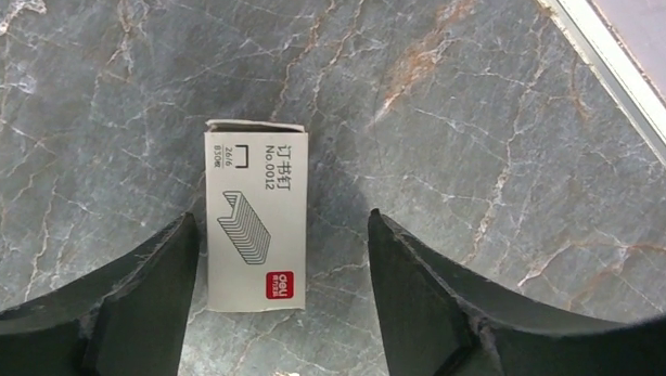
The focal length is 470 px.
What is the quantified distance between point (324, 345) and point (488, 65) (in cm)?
11.1

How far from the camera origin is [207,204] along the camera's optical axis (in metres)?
0.14

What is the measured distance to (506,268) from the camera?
0.17 meters

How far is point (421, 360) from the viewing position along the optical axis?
94 mm

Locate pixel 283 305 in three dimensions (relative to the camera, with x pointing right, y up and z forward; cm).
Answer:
(-1.5, -3.6, 14.4)

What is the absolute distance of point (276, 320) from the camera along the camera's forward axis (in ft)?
0.53

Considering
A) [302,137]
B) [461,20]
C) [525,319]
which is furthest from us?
[461,20]

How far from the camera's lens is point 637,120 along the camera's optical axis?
6.88 inches

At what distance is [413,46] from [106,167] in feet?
0.36

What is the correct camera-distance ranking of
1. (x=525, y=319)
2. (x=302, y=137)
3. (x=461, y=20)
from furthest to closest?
(x=461, y=20), (x=302, y=137), (x=525, y=319)

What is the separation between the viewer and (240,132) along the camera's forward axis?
13.6 cm

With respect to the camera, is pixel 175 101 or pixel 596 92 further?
pixel 596 92

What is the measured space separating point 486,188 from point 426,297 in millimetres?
88

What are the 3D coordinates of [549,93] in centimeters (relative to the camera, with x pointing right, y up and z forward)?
(7.4, 3.3, 16.8)

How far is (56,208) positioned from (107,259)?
23mm

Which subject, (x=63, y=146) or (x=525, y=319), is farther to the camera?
(x=63, y=146)

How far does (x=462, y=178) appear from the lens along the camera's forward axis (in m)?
0.17

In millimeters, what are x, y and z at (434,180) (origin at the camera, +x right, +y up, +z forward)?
(34, 3, 164)

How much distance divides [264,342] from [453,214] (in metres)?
0.08

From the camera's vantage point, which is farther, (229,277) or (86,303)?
(229,277)

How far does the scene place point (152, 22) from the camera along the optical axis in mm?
142

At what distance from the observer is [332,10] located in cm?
15.2

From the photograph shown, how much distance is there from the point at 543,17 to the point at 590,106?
3.5 centimetres
